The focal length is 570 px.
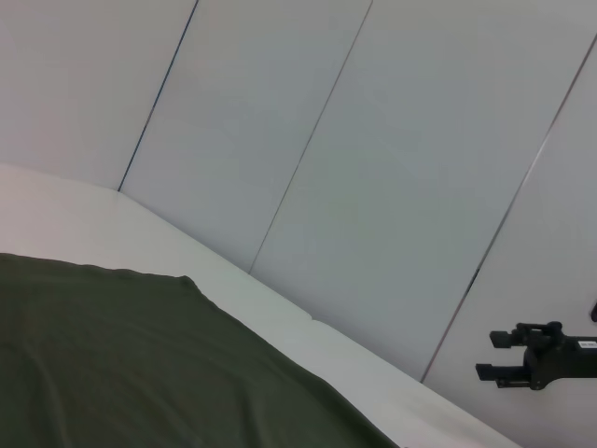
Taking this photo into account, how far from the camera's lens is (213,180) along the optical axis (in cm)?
118.4

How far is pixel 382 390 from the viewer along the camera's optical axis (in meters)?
0.789

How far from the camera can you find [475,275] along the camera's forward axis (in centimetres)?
92.2

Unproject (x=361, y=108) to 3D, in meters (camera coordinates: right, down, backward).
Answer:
(0.127, -0.220, -1.051)

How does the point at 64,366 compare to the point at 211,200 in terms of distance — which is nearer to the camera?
the point at 64,366

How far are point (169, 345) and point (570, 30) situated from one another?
775 millimetres

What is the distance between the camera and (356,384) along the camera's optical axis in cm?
76.5

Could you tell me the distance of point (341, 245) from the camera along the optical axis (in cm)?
103.7

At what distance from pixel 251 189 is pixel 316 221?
0.162 m

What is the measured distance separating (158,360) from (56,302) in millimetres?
121

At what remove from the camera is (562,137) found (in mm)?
888

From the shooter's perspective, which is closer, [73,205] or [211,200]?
[73,205]

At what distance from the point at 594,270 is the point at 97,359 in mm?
703

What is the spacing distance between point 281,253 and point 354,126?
277 millimetres

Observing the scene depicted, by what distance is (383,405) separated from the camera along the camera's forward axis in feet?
2.397

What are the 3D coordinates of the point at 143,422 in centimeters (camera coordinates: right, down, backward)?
(-11.5, 15.0, -44.3)

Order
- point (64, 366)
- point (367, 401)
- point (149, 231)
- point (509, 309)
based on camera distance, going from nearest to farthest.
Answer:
point (64, 366), point (367, 401), point (509, 309), point (149, 231)

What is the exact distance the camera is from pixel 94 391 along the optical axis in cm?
45.5

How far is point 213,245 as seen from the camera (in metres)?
1.170

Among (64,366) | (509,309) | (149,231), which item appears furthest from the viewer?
(149,231)

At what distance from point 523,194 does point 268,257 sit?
1.552 ft

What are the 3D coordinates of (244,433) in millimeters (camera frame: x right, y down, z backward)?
(-41, 177, -492)

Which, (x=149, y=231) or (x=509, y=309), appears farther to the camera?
(x=149, y=231)
